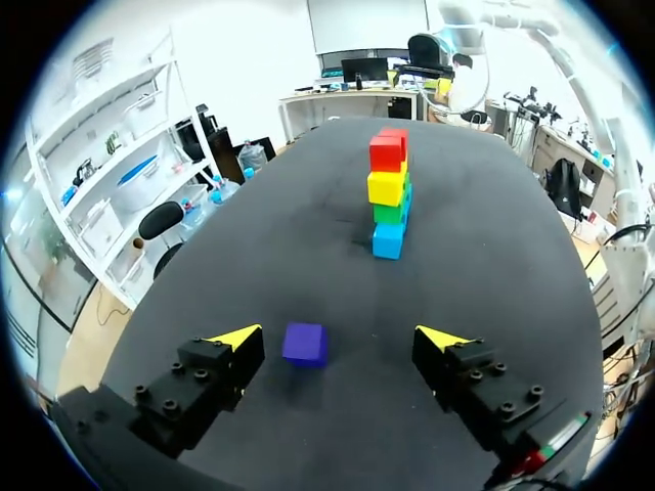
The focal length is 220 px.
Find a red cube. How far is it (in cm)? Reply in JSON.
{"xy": [387, 155], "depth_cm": 19.4}
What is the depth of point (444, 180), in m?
0.350
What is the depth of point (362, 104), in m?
2.651
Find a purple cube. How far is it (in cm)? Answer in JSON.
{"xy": [305, 340], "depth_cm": 15.9}
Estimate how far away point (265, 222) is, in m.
0.322
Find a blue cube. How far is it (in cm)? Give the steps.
Position in the image: (387, 235)
Endpoints: (384, 258), (390, 224)
Size in the image = √((390 - 384)² + (258 - 224)²) = 35 px
True size ≈ 3.9 cm
Depth = focal length · true size / size in the image = 220 · 3.9 / 35 = 24.5 cm
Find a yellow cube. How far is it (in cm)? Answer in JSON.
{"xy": [385, 184], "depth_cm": 19.8}
